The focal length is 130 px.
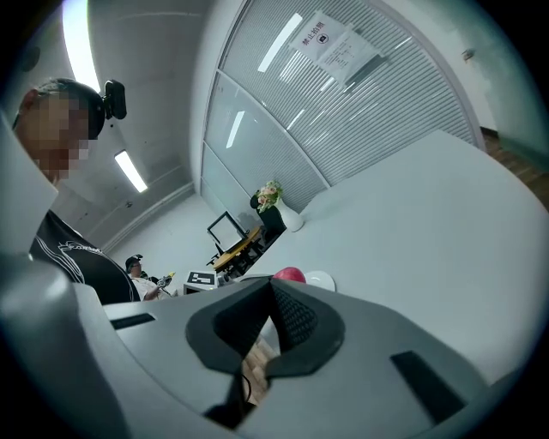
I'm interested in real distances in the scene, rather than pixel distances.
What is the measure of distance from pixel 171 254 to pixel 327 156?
13.361 feet

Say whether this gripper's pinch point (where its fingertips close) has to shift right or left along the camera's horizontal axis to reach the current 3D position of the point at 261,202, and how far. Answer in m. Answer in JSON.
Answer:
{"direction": "left", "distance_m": 0.059}

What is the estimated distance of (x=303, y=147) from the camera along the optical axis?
958mm

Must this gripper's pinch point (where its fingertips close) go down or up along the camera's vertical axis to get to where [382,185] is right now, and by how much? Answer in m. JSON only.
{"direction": "up", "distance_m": 0.174}

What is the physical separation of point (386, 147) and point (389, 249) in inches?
30.08

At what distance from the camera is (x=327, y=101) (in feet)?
2.104

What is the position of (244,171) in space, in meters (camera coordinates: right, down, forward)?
(-0.381, -0.585, 1.632)

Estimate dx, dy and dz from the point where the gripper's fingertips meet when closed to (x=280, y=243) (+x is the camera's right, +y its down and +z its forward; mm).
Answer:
(49, 112, 651)

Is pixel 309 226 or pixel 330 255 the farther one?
pixel 309 226

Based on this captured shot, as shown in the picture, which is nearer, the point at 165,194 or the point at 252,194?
the point at 252,194

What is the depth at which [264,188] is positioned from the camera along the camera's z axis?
2.245 ft

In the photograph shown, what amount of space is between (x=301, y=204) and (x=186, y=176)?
3.708 meters

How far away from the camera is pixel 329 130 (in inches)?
29.82

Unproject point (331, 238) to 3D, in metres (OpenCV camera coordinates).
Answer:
(0.202, 0.081, 0.421)

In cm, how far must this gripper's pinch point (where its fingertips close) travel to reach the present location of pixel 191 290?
18.0

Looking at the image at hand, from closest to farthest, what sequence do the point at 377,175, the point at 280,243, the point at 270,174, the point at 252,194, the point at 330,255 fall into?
the point at 330,255
the point at 377,175
the point at 280,243
the point at 270,174
the point at 252,194

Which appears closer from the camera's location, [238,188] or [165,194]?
[238,188]

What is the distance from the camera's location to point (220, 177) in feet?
7.045

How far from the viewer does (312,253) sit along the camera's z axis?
43.0 cm

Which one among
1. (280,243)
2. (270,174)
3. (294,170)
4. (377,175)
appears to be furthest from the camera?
(270,174)

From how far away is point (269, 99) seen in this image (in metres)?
0.847

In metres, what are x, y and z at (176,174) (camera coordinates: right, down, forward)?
(-2.751, -1.167, 3.095)

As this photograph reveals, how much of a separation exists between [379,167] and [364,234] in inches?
20.16

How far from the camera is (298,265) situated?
432 millimetres

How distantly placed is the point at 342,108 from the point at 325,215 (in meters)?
0.695

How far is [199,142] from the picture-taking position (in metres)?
1.844

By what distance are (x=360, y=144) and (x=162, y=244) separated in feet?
14.481
